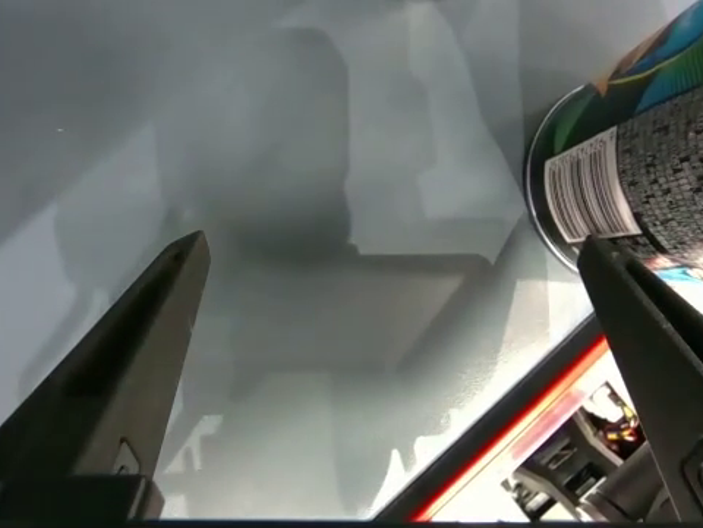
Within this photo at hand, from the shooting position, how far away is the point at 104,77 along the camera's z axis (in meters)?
0.15

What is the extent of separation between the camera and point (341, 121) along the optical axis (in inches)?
5.94

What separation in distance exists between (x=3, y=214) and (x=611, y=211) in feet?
0.57

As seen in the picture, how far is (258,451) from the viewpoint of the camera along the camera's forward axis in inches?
5.67

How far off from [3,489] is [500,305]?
0.13 m

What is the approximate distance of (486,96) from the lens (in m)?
0.15

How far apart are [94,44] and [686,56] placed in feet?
0.53

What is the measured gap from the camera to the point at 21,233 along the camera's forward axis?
0.14 metres

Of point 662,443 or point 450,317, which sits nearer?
point 662,443

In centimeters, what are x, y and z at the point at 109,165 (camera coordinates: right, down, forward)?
(-7.4, -3.0, 14.8)

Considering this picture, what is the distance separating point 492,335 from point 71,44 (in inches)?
6.29

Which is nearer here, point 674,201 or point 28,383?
point 674,201

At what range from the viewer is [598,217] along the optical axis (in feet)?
0.42

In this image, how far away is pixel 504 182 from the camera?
0.15 m

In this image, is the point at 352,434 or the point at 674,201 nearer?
the point at 674,201

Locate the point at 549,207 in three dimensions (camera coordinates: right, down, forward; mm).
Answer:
(61, -17, 144)

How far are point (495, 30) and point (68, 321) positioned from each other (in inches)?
6.39

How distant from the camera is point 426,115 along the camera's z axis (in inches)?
5.99

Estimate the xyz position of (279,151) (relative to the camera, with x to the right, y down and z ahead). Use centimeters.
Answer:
(-2.2, -3.5, 15.0)

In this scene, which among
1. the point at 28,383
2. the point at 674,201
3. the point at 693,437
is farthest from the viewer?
the point at 28,383

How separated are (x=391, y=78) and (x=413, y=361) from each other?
9.0cm

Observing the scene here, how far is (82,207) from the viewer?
0.480 ft

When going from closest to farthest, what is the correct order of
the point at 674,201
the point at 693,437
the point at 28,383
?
the point at 693,437
the point at 674,201
the point at 28,383
